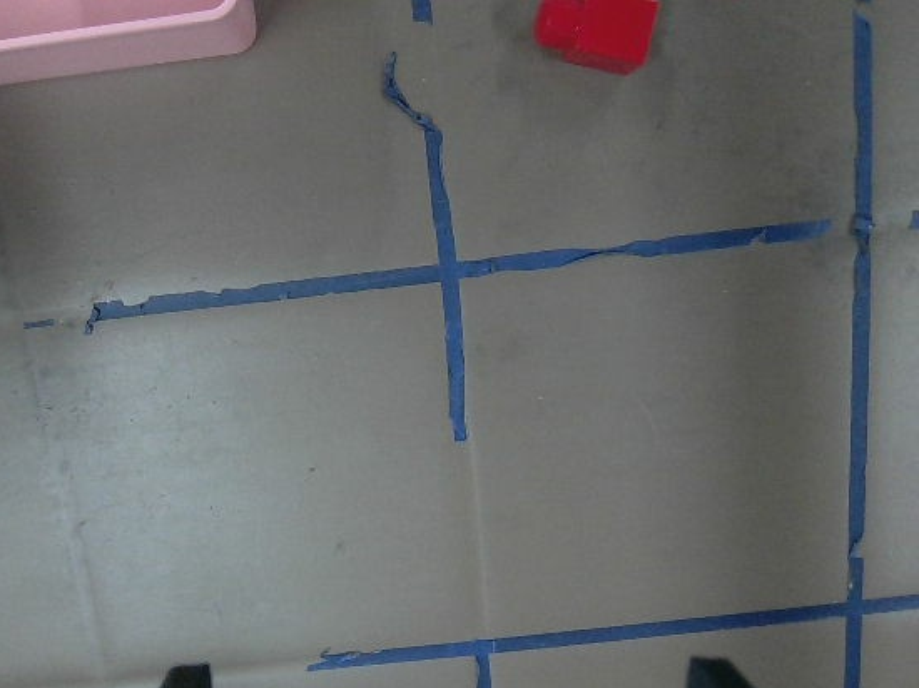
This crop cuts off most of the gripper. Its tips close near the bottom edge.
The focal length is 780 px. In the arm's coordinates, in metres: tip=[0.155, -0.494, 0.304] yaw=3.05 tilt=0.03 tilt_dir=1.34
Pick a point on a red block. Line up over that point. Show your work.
Red block: at (597, 32)
Going straight down, the gripper lands at: (411, 420)
Error right in the picture ≈ 0.097 m
Error up in the picture ≈ 0.206 m
Picture right, in the arm's axes = (cos(yaw), sin(yaw)) = (cos(3.05), sin(3.05)) = (-0.996, 0.091)
Picture up, in the arm's axes = (-sin(yaw), cos(yaw)) = (-0.091, -0.996)
Move = error right * picture right + error up * picture up = 0.097 * (-0.996, 0.091) + 0.206 * (-0.091, -0.996) = (-0.115, -0.196) m
New position = tip + move = (0.155, -0.494) + (-0.115, -0.196) = (0.040, -0.690) m
Distance to move = sqrt((-0.115)^2 + (-0.196)^2) = 0.227 m
Lined up before the move (within 0.02 m)? 0.227 >= 0.02, so no
